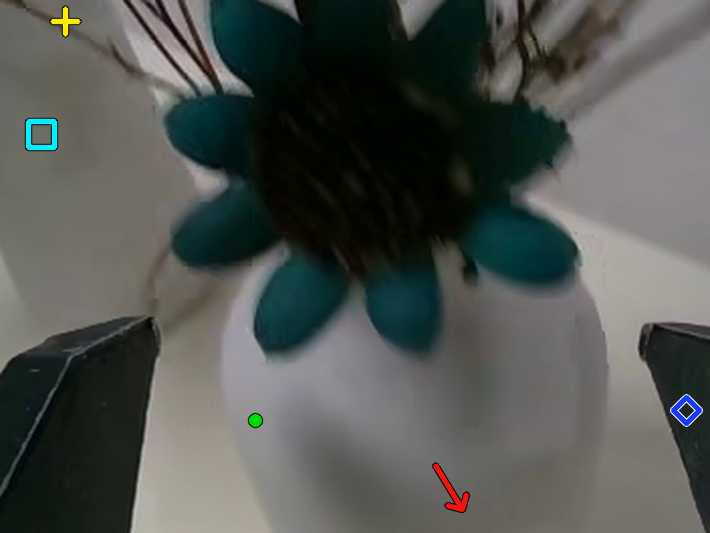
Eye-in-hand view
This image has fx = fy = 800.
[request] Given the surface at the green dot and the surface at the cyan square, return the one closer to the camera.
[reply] surface at the green dot
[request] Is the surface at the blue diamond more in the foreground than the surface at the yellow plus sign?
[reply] Yep
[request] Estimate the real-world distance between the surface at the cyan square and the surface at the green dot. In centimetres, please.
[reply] 16.7
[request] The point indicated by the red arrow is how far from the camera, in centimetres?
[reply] 14.2
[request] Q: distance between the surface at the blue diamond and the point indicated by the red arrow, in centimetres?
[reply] 5.7
